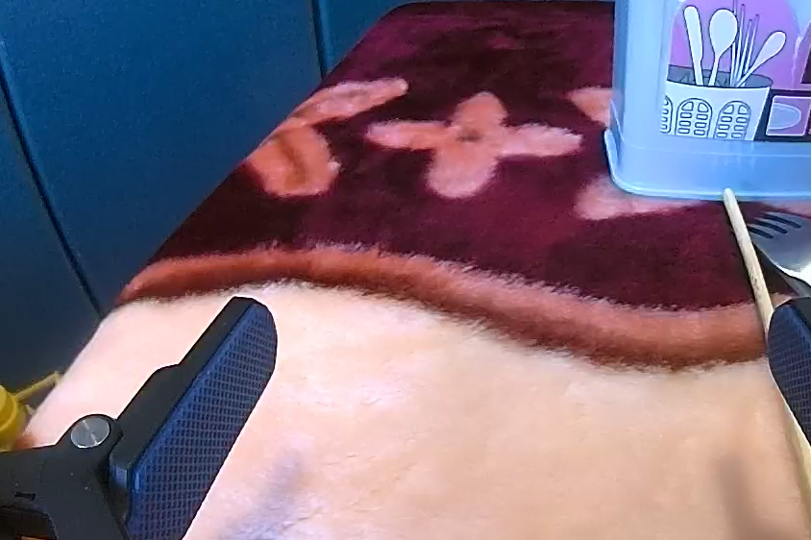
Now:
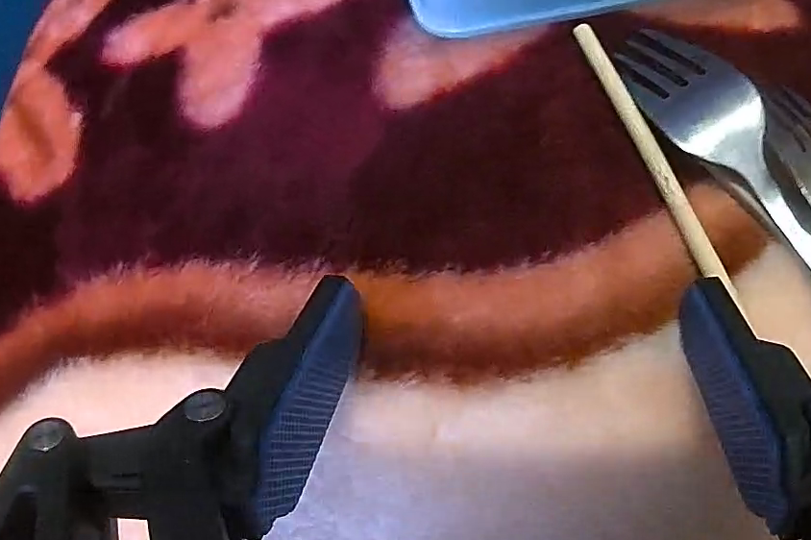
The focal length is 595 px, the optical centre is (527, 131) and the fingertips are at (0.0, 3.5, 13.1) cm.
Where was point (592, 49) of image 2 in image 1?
[731, 208]
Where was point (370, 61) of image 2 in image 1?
[575, 193]
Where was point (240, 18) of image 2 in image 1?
[483, 145]
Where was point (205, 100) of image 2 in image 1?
[448, 182]
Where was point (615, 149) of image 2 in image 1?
[732, 267]
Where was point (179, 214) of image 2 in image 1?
[414, 233]
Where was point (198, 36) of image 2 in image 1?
[448, 146]
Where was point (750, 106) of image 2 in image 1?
out of view
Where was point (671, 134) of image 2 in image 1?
[772, 259]
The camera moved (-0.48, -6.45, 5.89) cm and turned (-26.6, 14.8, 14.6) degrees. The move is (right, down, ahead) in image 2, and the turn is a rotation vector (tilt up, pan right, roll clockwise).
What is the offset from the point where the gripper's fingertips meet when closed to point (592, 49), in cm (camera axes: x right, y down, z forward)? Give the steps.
Match in image 1: (731, 208)
Lens distortion: small
Without the rotation = (731, 208) rotated by (26.6, -14.8, -14.6) degrees = (553, -108)
Parallax in y = -108 - 49 = -157 px
Pixels from centre = -108 - 131 = -239 px
Depth = (focal length * move down - pixels from centre * move ahead) / parallax = (595 * (-6.45) - (-239) * 5.89) / (-157) = (-3837.75 - (-1407.71)) / (-157) = -2430.04 / (-157) = 15.5 cm
Right of the camera = (x - centre x) * depth / focal length = (592 - 527) * 15.5 / 595 = 1.7 cm
Down from the camera = (y - centre y) * depth / focal length = (49 - 131) * 15.5 / 595 = -2.1 cm
From the fingertips = (right, down, depth) - fingertips = (1.7, -2.1, 15.5) - (0.0, 3.5, 13.1) = (1.7, -5.6, 2.4) cm
If I closed now, would that point be between the fingertips? no
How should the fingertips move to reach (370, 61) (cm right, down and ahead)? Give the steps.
Match in image 1: (575, 193)
Lens distortion: small
Without the rotation = (575, 193) rotated by (26.6, -14.8, -14.6) degrees = (394, -87)
Parallax in y = -87 - 61 = -148 px
Pixels from centre = -87 - 131 = -218 px
Depth = (focal length * move down - pixels from centre * move ahead) / parallax = (595 * (-6.45) - (-218) * 5.89) / (-148) = (-3837.75 - (-1284.02)) / (-148) = -2553.73 / (-148) = 17.3 cm
Right of the camera = (x - centre x) * depth / focal length = (370 - 527) * 17.3 / 595 = -4.6 cm
Down from the camera = (y - centre y) * depth / focal length = (61 - 131) * 17.3 / 595 = -2.0 cm
From the fingertips = (right, down, depth) - fingertips = (-4.6, -2.0, 17.3) - (0.0, 3.5, 13.1) = (-4.6, -5.5, 4.2) cm
If I closed now, would that point be between the fingertips? no
